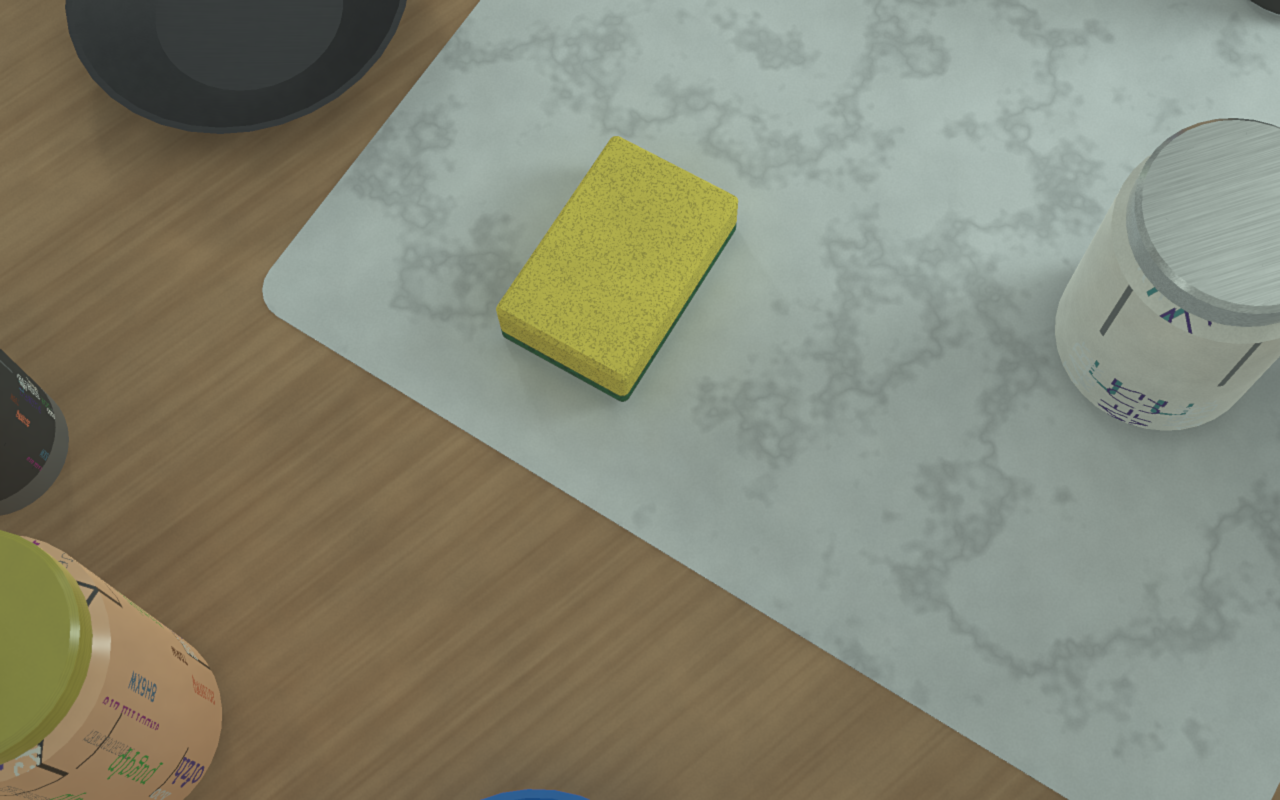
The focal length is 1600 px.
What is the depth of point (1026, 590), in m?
0.613
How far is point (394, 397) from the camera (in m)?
0.647
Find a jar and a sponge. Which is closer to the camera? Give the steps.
Jar: pixel (1181, 281), depth ≈ 53.2 cm
Sponge: pixel (618, 267), depth ≈ 63.5 cm
Depths: 53.2 < 63.5
Closer: jar
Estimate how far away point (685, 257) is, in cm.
63.6
